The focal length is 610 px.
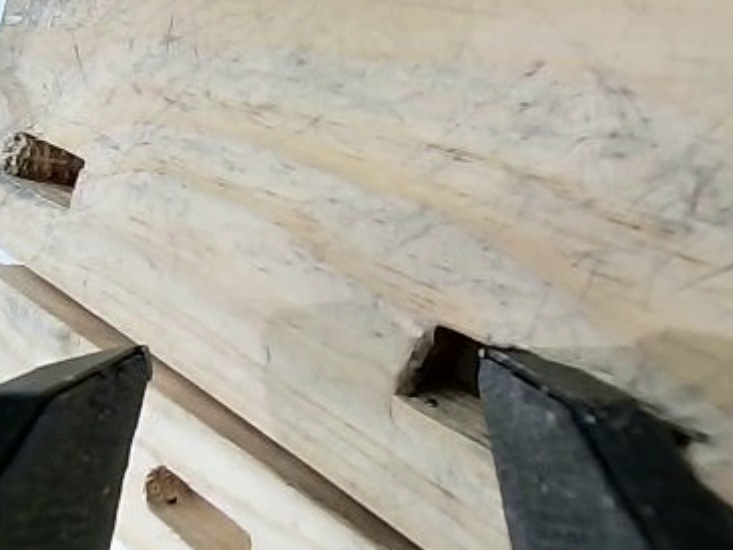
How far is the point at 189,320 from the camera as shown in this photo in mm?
131

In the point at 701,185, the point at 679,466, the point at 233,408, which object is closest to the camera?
the point at 679,466

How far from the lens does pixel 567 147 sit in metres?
0.101

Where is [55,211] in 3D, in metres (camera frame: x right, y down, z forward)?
(-0.080, -0.016, 0.154)

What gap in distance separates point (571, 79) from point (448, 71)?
0.022m

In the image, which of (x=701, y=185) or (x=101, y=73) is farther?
(x=101, y=73)

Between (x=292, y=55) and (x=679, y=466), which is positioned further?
(x=292, y=55)

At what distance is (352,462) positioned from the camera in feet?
0.351

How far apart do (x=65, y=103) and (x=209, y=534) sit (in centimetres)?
11.9

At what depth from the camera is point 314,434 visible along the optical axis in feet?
0.368

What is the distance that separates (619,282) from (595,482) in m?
0.039

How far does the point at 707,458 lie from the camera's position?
8.0cm

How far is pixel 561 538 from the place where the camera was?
6.8 centimetres

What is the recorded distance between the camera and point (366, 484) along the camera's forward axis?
0.104 metres

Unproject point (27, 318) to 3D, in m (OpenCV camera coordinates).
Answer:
(-0.085, 0.011, 0.147)

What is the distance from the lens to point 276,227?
0.126 m

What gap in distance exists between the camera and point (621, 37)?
0.331ft

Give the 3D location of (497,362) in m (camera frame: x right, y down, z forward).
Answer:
(0.019, 0.013, 0.088)

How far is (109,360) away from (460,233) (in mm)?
61

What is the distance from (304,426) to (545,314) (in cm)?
4.9

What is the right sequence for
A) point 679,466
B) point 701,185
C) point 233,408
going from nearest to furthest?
1. point 679,466
2. point 701,185
3. point 233,408

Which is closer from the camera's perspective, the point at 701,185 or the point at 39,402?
the point at 39,402
